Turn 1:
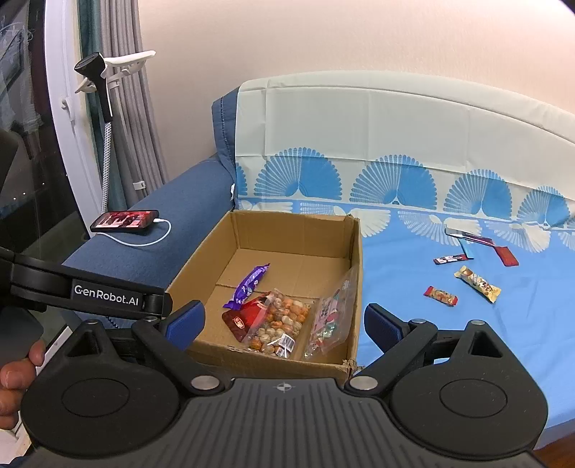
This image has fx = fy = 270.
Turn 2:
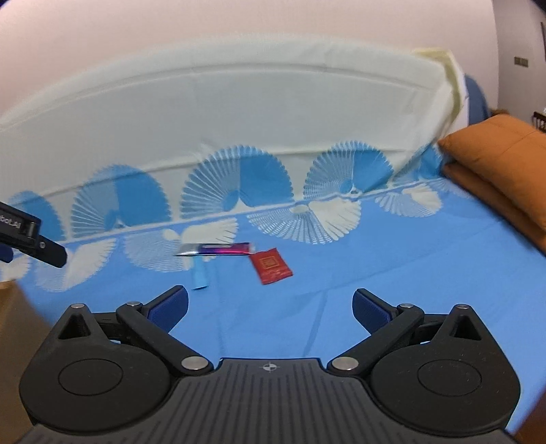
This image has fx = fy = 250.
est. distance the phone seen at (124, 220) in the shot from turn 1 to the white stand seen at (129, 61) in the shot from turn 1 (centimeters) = 53.7
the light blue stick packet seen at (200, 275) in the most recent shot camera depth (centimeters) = 43.7
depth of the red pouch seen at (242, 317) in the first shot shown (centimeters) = 44.8
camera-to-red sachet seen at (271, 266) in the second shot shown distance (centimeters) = 44.9
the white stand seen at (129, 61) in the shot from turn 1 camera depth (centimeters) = 58.6
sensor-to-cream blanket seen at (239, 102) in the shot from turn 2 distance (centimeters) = 52.3
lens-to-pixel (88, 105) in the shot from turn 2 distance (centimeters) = 42.2
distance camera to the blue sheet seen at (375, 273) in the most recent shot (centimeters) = 41.2
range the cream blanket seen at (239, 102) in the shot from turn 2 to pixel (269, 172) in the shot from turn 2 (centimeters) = 18.0
